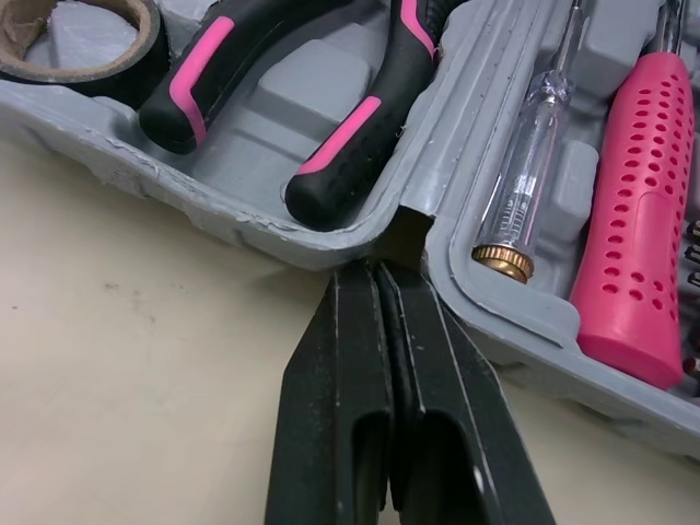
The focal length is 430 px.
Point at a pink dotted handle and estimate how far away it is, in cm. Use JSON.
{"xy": [626, 300], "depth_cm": 8.5}
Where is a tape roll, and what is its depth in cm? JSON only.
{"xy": [129, 77], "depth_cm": 9.7}
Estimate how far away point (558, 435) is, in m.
0.09
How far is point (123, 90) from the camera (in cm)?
9.7
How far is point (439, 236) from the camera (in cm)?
8.3
